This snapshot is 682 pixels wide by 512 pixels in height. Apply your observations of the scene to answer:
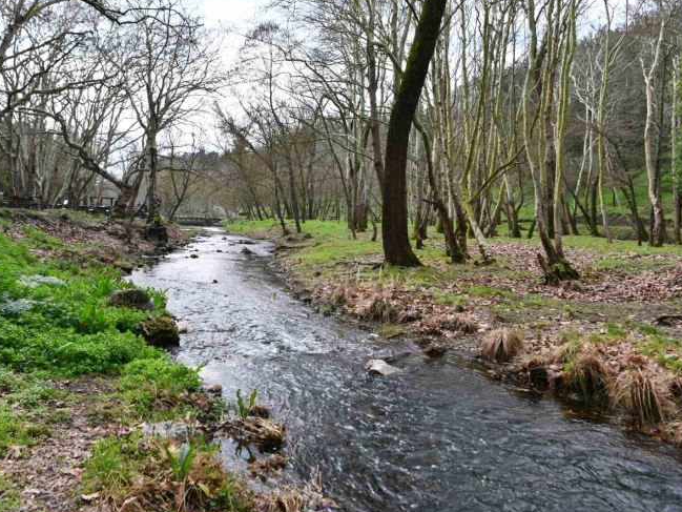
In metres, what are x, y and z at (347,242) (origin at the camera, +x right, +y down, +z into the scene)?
(0.32, -0.72, 24.19)

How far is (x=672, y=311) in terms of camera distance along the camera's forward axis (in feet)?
30.7

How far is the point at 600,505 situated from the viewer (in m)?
4.25

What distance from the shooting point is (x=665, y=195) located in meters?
46.9

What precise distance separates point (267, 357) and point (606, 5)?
18665 mm

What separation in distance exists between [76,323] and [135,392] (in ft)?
8.93

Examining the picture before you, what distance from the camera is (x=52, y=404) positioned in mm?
4866

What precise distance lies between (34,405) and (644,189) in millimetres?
58443

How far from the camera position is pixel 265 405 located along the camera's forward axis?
6.01 metres

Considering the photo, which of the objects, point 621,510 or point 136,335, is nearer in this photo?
point 621,510

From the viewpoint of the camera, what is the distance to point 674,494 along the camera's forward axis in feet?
14.4

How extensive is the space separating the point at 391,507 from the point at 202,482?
5.68ft

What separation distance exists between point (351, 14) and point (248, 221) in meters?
53.6

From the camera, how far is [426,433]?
546 centimetres

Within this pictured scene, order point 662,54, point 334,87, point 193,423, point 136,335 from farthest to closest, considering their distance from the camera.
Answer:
point 662,54 → point 334,87 → point 136,335 → point 193,423

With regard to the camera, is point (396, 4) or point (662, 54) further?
point (662, 54)

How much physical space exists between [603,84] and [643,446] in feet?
70.1

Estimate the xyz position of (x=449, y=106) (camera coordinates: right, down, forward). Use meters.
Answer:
(3.87, -5.36, 16.63)

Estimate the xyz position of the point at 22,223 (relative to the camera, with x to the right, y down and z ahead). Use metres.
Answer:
(-12.20, -1.25, 16.96)

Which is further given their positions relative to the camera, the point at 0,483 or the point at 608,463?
the point at 608,463

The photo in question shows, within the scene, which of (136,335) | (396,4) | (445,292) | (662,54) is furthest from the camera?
(662,54)

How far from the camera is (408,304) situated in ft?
35.9

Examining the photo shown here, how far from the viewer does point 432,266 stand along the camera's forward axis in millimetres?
14786
